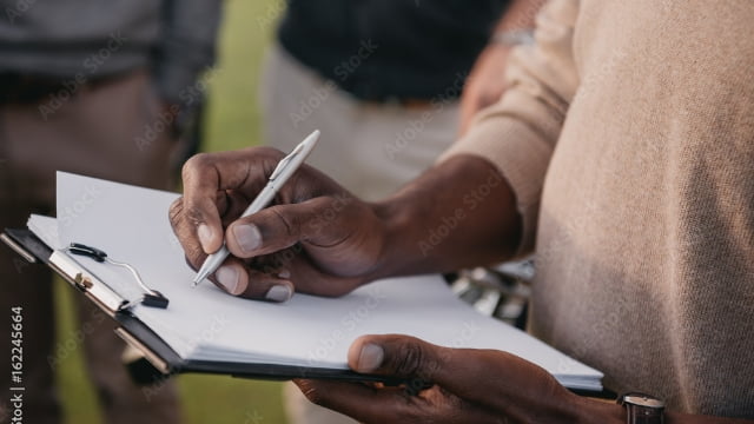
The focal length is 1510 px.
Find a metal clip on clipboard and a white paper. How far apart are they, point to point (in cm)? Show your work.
Metal clip on clipboard: at (101, 286), depth ~ 79.4 cm
White paper: at (270, 323), depth ~ 82.0 cm
Difference in the image plane ~ 8.9 cm
Depth difference = 82.0 - 79.4 = 2.6 cm
Total distance = sqrt(difference in the image plane**2 + depth difference**2) = sqrt(8.9**2 + 2.6**2) = 9.3 cm
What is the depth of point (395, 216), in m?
0.968
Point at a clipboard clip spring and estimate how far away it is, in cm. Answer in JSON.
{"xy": [104, 258], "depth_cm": 82.6}
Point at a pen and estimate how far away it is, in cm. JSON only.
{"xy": [263, 198], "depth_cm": 86.4}
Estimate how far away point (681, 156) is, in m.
0.826
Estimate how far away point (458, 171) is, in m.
0.999
